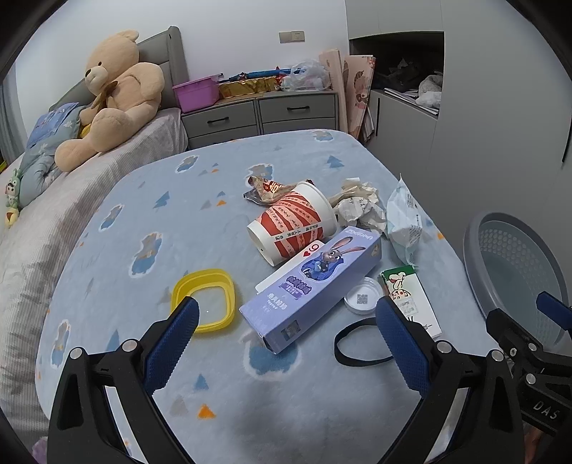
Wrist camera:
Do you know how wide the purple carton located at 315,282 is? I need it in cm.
5.1
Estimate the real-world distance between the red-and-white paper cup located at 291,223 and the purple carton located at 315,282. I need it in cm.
6.5
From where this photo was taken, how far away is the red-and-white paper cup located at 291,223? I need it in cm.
21.7
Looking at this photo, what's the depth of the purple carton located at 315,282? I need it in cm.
18.4
